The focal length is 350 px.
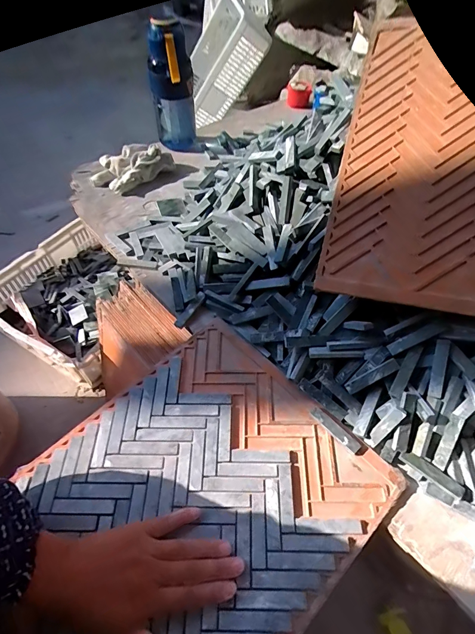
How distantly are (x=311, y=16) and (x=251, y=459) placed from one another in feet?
3.715

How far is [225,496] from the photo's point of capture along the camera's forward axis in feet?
1.210

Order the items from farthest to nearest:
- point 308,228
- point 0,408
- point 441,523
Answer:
point 0,408 → point 308,228 → point 441,523

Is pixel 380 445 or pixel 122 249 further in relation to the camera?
pixel 122 249

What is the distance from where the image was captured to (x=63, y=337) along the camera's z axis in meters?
0.885

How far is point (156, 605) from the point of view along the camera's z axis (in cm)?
30.5

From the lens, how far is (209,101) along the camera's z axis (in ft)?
3.199

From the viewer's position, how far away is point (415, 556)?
341 mm

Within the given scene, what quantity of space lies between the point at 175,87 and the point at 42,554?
674 mm

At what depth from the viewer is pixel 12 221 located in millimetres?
1010

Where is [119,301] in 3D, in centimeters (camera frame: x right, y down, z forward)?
(-23.3, -3.0, 69.6)

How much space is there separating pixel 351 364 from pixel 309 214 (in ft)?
0.649

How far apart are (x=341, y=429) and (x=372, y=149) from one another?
31.6 cm

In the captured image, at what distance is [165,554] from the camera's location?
0.324 metres

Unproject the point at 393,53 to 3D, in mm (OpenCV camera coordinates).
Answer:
(176, -297, 397)

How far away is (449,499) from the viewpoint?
35.4 centimetres

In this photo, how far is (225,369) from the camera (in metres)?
0.452

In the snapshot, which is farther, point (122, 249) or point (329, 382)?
point (122, 249)

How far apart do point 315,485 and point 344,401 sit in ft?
0.321

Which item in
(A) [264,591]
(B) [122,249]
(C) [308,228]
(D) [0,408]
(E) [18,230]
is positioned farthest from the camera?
(E) [18,230]

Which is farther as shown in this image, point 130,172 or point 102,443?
point 130,172

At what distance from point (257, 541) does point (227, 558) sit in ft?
0.110

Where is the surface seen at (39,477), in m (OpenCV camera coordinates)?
(-0.214, 0.173, 0.379)
